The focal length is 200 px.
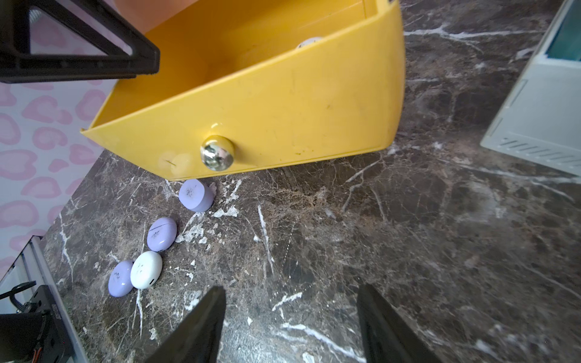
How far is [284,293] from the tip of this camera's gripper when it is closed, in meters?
0.14

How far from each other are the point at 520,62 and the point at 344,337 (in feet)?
1.05

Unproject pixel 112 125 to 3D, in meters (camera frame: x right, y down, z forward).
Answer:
(-0.122, -0.036, 0.140)

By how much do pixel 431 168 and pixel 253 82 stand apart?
0.665 ft

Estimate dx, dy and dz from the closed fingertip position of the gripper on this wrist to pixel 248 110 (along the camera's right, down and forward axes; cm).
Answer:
(-2.3, -8.8, 1.9)

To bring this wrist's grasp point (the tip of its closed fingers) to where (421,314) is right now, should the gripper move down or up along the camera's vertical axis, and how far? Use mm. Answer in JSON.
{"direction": "down", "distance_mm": 53}

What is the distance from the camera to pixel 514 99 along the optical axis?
149mm

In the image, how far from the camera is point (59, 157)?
54.2cm

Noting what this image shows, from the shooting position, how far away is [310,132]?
124 mm

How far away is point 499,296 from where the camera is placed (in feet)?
0.51

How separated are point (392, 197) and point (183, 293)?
0.29m

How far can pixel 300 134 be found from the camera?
0.13m

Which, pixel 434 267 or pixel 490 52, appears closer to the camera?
pixel 434 267

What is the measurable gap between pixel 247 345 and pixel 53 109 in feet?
2.33

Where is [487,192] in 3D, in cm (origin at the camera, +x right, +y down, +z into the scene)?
(18.1, 0.9, 18.4)

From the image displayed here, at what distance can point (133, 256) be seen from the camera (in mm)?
345

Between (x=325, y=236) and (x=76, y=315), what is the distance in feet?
1.47

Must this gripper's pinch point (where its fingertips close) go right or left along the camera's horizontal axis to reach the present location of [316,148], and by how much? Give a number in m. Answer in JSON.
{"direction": "right", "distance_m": 0.018}

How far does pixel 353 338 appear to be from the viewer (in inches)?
7.17

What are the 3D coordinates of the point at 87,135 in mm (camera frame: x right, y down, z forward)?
(-155, -34, 157)

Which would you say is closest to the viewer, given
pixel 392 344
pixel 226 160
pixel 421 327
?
pixel 392 344

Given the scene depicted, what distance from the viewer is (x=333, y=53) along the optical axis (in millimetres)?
83

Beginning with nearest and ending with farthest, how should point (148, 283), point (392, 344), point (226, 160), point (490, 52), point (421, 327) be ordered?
point (392, 344)
point (226, 160)
point (421, 327)
point (490, 52)
point (148, 283)

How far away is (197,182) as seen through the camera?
311 mm

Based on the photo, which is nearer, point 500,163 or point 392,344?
point 392,344

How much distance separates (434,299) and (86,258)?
57.0 centimetres

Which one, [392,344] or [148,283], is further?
[148,283]
